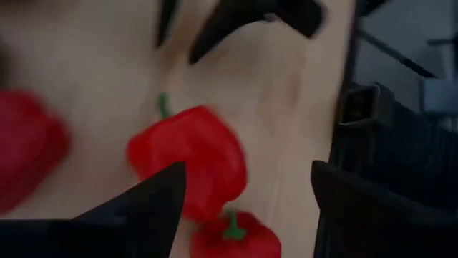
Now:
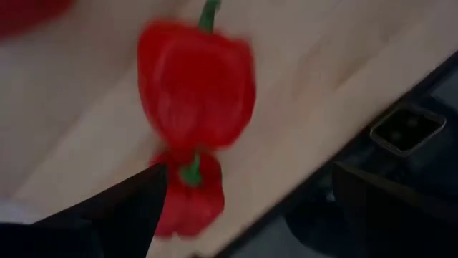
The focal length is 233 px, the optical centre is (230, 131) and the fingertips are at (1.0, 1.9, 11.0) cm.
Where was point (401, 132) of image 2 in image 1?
[357, 109]
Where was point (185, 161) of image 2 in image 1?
[224, 227]
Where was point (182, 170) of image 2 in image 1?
[226, 234]
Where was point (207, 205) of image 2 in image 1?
[266, 242]
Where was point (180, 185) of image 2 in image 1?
[232, 244]
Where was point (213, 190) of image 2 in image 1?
[261, 232]
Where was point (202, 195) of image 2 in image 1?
[255, 238]
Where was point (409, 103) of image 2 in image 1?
[348, 90]
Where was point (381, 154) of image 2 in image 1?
[359, 131]
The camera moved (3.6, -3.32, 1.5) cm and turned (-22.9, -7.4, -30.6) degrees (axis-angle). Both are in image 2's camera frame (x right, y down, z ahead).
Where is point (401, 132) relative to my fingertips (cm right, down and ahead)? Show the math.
In image 1: (357, 109)
Lens distortion: small
Without the rotation = (357, 109) rotated by (22.9, 7.4, 30.6) degrees = (427, 97)
Parallax in y = 97 - 132 = -35 px
Pixels from centre = 97 - 131 = -34 px
Depth = (focal length * move down - pixels from centre * move ahead) / parallax = (233 * (-3.32) - (-34) * 1.5) / (-35) = (-773.56 - (-51)) / (-35) = -722.56 / (-35) = 20.6 cm
Right of the camera ~ 15.3 cm
Down from the camera ~ 0.1 cm
Offset = (right, down, depth) - fingertips = (15.3, 0.1, 20.6) - (1.0, 1.9, 11.0) = (14.3, -1.8, 9.6) cm
Would closing now pinch that exact spot? no
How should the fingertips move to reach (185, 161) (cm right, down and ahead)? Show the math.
In image 1: (224, 227)
Lens distortion: small
Without the rotation = (224, 227) rotated by (22.9, 7.4, 30.6) degrees = (231, 125)
Parallax in x = 231 - 185 = 46 px
Pixels from centre = 231 - 230 = 1 px
Depth = (focal length * move right - pixels from centre * move ahead) / parallax = (233 * 3.6 - 1 * 1.5) / 46 = (838.8 - 1.5) / 46 = 837.3 / 46 = 18.2 cm
Right of the camera = (x - centre x) * depth / focal length = (185 - 230) * 18.2 / 233 = -3.5 cm
Down from the camera = (y - centre y) * depth / focal length = (161 - 131) * 18.2 / 233 = 2.3 cm
Offset = (right, down, depth) - fingertips = (-3.5, 2.3, 18.2) - (1.0, 1.9, 11.0) = (-4.5, 0.4, 7.2) cm
Would closing now pinch that exact spot? no
